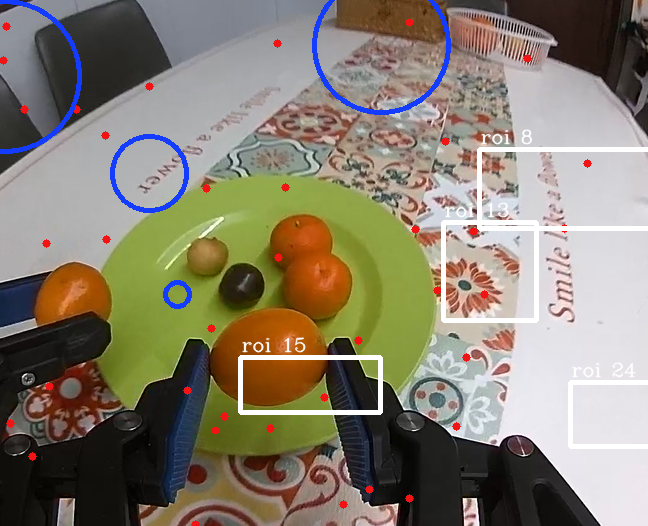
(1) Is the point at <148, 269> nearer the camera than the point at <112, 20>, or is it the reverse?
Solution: the point at <148, 269>
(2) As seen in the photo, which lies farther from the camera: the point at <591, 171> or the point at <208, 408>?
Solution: the point at <591, 171>
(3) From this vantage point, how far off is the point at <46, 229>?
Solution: 29.7 centimetres
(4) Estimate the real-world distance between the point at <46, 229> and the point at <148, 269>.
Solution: 15.4 centimetres
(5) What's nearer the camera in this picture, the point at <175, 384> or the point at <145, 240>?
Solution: the point at <175, 384>
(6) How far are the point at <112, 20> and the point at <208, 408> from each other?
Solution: 111.5 centimetres
